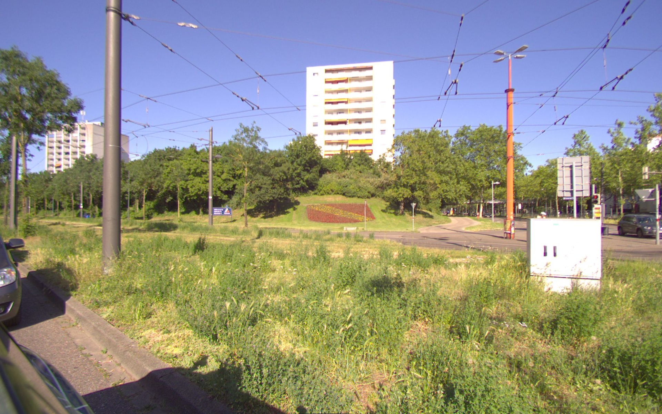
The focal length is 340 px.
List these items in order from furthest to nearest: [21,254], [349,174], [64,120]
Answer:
[349,174], [64,120], [21,254]

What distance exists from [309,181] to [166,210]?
1163 inches

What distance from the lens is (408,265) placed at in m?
8.92

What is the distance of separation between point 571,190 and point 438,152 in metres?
48.2

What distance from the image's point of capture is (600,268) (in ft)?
20.4

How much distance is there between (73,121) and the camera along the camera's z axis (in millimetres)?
15581

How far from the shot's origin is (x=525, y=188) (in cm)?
7792

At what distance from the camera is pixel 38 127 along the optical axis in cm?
1515

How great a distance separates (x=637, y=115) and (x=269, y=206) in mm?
46085

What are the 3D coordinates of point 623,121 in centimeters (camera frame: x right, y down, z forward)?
(3824, -1049, 4426)

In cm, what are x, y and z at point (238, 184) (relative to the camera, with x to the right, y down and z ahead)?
(-1424, -345, 5603)

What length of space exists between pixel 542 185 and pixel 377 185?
3687 cm

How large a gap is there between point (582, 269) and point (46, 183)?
90694 mm

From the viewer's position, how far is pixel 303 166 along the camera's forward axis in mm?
52491

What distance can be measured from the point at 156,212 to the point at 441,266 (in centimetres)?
6728

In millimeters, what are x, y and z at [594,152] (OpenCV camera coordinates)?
(36120, -6925, 46207)

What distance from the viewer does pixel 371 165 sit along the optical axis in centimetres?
6478

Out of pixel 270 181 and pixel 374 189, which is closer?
pixel 270 181

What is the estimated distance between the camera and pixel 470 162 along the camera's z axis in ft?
239

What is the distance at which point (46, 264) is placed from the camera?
25.8 ft

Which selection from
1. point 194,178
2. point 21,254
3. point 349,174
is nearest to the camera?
point 21,254

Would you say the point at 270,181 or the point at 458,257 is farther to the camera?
the point at 270,181
